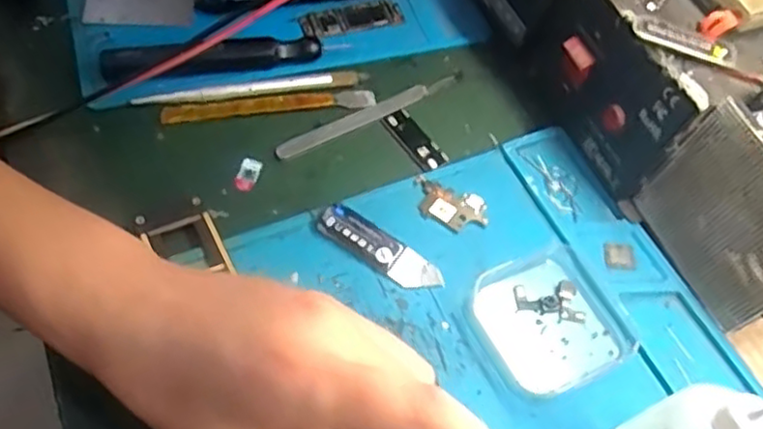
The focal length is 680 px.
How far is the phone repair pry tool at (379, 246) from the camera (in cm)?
33.5
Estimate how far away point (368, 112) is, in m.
0.38
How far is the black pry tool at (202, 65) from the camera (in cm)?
38.1
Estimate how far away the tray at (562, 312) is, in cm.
31.7
